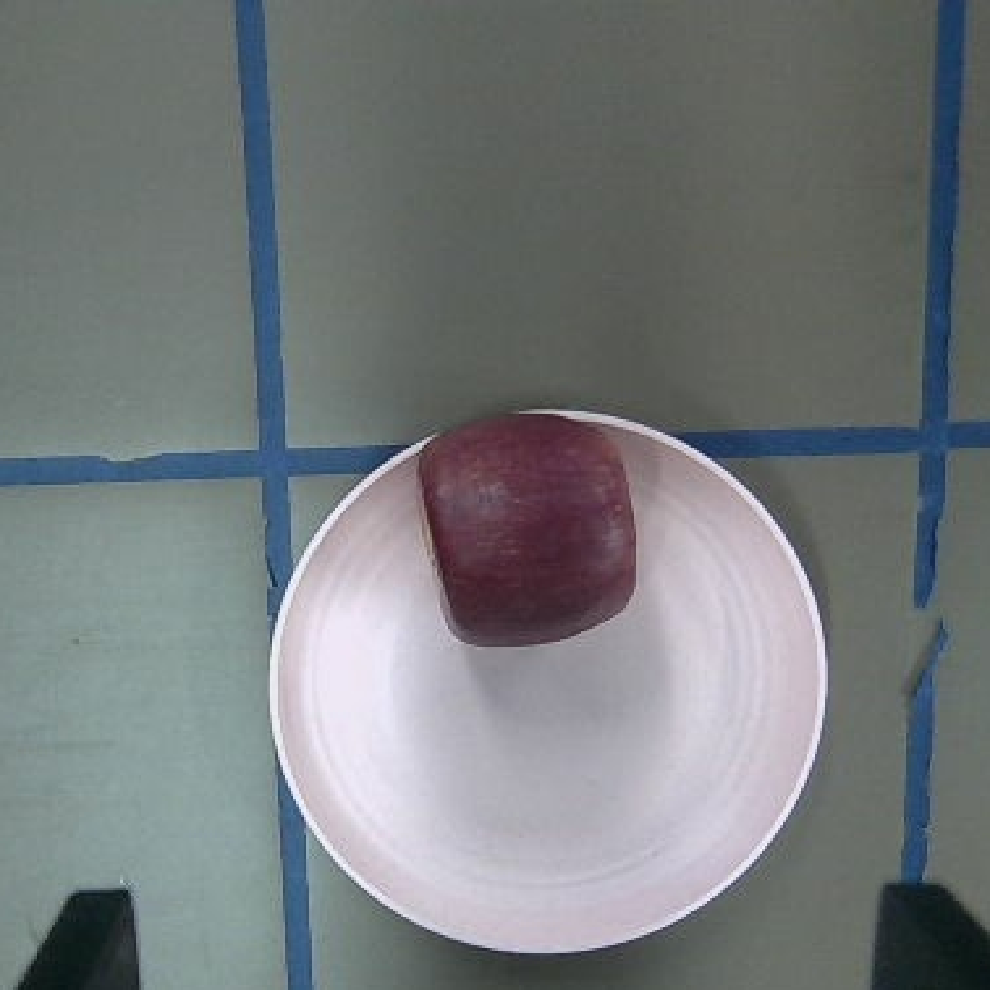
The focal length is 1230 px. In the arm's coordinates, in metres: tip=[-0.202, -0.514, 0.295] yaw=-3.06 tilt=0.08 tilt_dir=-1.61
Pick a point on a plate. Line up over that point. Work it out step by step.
Plate: pixel (559, 797)
Where the gripper would land: (459, 646)
Error right in the image ≈ 0.039 m
Error up in the image ≈ -0.066 m
Image right, in the arm's axes = (cos(yaw), sin(yaw)) = (cos(-3.06), sin(-3.06)) = (-0.997, -0.082)
Image up, in the arm's axes = (-sin(yaw), cos(yaw)) = (0.082, -0.997)
Move = error right · image right + error up · image up = 0.039 · (-0.997, -0.082) + (-0.066) · (0.082, -0.997) = (-0.044, 0.063) m
New position = tip + move = (-0.202, -0.514) + (-0.044, 0.063) = (-0.246, -0.451) m
Length of the move = √((-0.044)² + 0.063²) = 0.077 m
Already lined up (within 0.02 m)? 0.077 ≥ 0.02, so no
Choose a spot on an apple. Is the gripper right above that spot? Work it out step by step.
Apple: pixel (530, 522)
Where the gripper would land: (459, 646)
Error right in the image ≈ 0.022 m
Error up in the image ≈ 0.042 m
Image right, in the arm's axes = (cos(yaw), sin(yaw)) = (cos(-3.06), sin(-3.06)) = (-0.997, -0.082)
Image up, in the arm's axes = (-sin(yaw), cos(yaw)) = (0.082, -0.997)
Move = error right · image right + error up · image up = 0.022 · (-0.997, -0.082) + 0.042 · (0.082, -0.997) = (-0.018, -0.044) m
New position = tip + move = (-0.202, -0.514) + (-0.018, -0.044) = (-0.220, -0.558) m
Length of the move = √((-0.018)² + (-0.044)²) = 0.048 m
Lined up (within 0.02 m)? 0.048 ≥ 0.02, so no
